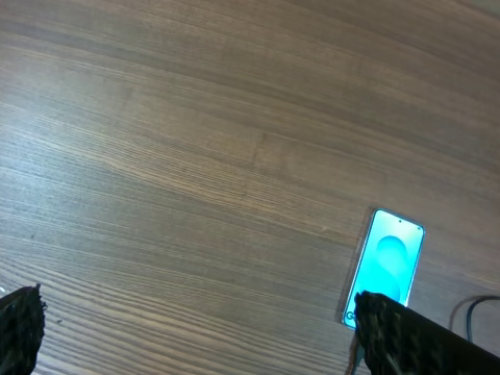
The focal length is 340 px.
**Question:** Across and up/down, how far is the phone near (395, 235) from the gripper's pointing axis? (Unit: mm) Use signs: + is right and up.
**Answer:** [231, -161]

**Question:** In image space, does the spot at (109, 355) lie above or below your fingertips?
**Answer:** below

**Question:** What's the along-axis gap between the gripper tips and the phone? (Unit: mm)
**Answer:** 274

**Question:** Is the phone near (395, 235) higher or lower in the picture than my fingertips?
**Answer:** higher

